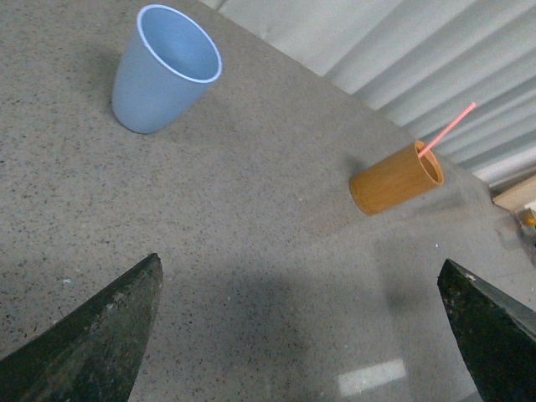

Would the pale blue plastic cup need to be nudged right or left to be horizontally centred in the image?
right

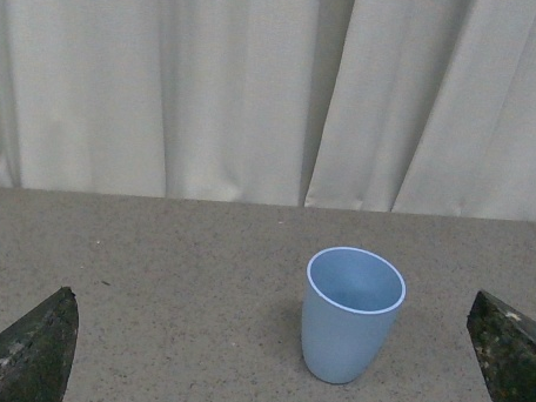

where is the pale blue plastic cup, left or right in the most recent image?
right

